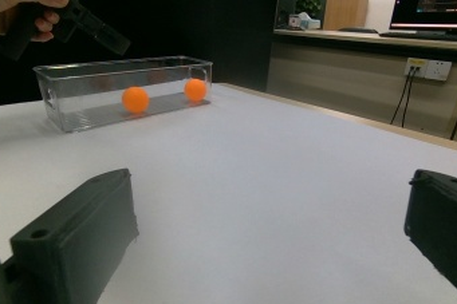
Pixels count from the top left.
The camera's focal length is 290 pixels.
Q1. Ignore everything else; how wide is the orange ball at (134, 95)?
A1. ~4 centimetres

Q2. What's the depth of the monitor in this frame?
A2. ~140 centimetres

